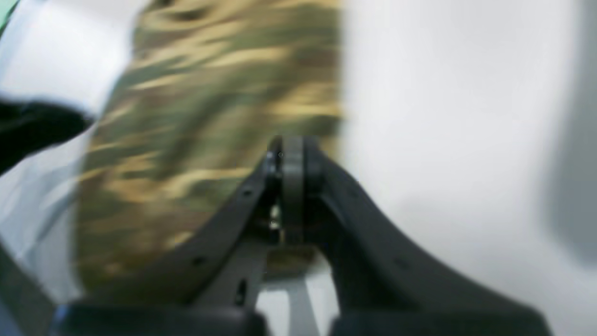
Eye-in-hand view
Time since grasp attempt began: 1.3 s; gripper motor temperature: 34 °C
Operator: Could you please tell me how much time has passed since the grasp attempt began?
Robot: 1.3 s
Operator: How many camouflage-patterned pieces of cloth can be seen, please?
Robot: Just one.
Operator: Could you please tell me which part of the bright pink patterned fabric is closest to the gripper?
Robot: The patterned fabric is camouflage green and brown, not pink.
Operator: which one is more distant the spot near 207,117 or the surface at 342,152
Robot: the spot near 207,117
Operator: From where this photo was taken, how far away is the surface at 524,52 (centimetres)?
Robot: ~16.4 cm
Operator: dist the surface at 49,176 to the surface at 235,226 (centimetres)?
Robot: ~38.3 cm
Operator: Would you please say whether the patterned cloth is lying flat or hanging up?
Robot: The cloth is lying flat on the pale surface.
